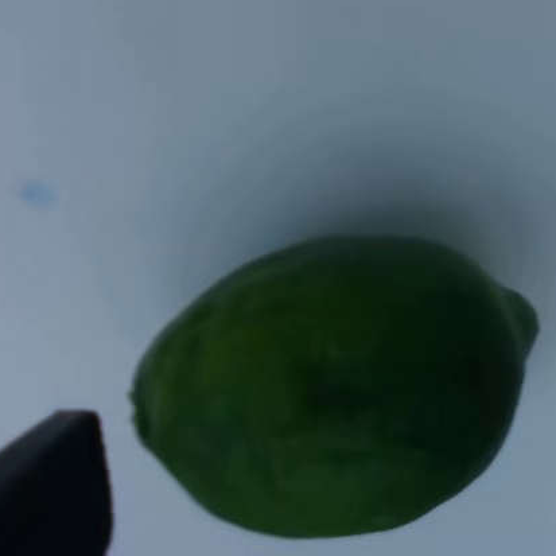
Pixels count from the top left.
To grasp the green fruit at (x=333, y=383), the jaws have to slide left.
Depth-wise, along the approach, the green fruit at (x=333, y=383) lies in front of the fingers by 4 cm.
